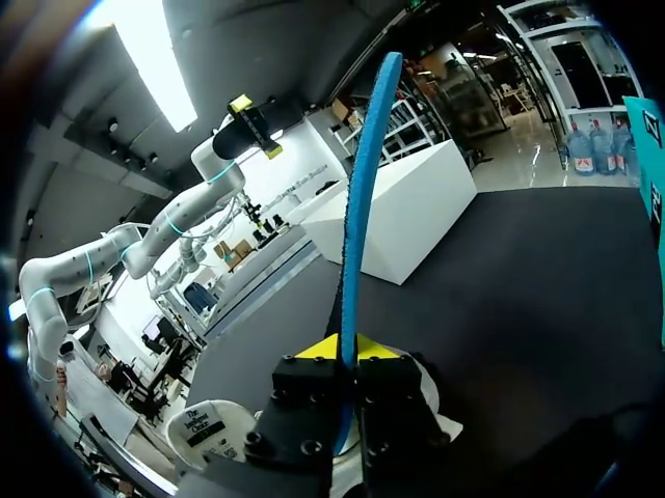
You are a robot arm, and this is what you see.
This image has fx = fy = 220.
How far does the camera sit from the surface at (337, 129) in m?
around 4.53 metres

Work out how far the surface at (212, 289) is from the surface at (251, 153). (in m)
around 2.96 metres

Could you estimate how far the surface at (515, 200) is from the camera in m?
around 0.32 metres

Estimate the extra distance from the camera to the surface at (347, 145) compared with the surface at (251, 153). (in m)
around 0.64 metres

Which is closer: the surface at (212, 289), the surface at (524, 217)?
the surface at (524, 217)

